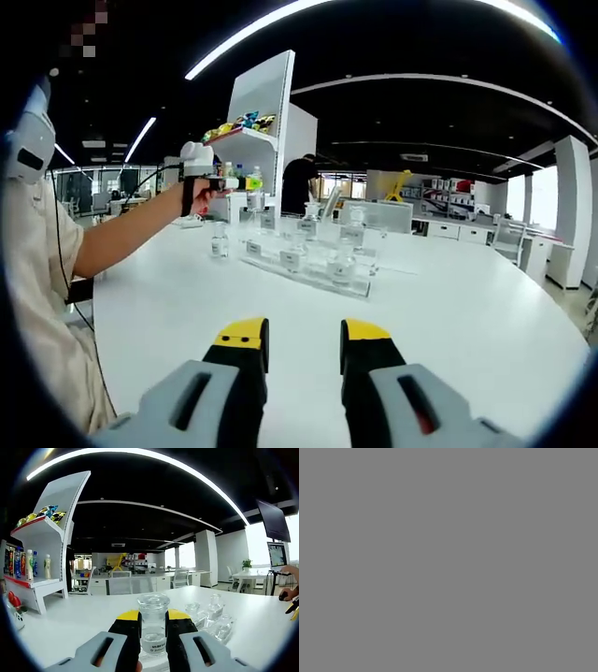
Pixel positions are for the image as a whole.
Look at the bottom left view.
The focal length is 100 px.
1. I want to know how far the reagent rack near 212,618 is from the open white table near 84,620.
Estimated: 52.3 cm.
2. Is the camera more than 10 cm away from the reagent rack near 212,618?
yes
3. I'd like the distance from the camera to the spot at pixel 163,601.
Around 10.2 cm.
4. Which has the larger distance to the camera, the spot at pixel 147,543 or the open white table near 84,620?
The spot at pixel 147,543, by depth.
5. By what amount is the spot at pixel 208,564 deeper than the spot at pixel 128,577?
Around 268.5 cm, I think.
